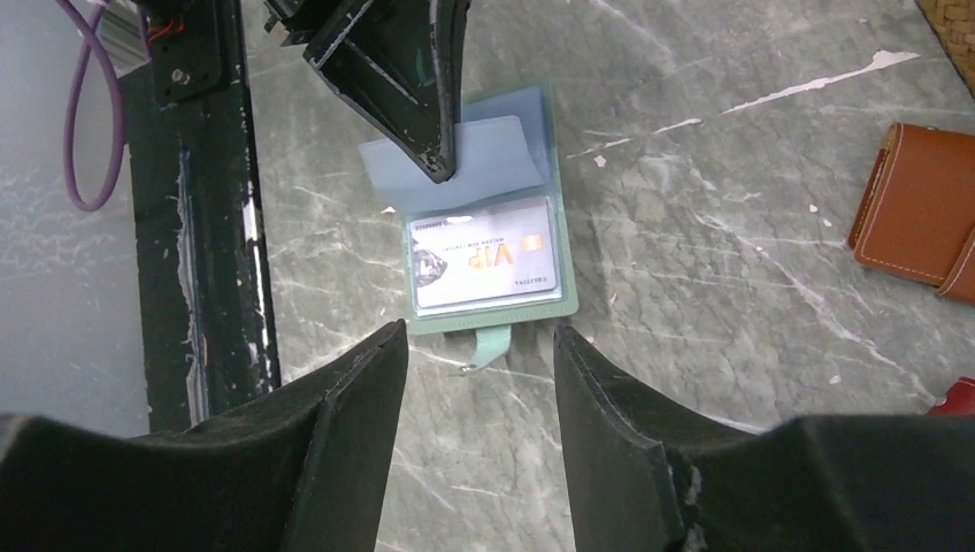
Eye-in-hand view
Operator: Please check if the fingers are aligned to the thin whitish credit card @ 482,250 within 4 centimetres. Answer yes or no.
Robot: No
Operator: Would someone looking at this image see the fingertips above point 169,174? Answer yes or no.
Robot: No
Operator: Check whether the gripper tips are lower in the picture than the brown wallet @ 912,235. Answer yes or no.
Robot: Yes
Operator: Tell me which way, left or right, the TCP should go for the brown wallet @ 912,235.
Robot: right
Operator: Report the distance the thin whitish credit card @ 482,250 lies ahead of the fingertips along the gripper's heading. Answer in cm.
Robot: 12.1
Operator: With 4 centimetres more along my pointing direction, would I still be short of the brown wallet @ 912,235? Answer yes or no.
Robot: Yes
